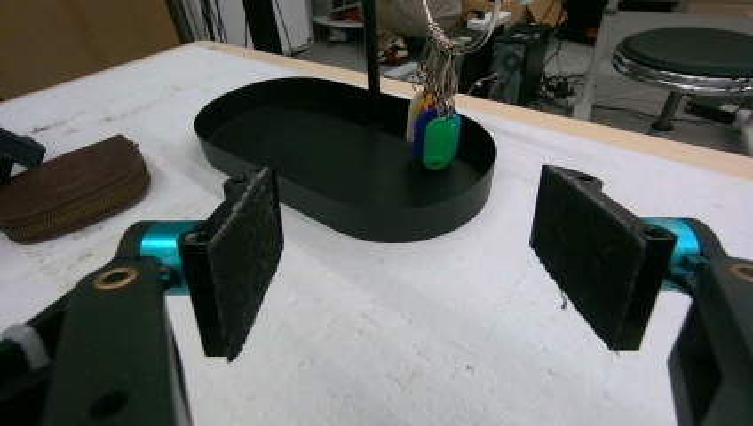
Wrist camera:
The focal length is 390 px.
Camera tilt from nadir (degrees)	50
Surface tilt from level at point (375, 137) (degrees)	1
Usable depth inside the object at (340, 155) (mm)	28
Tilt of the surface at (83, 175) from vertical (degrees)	86
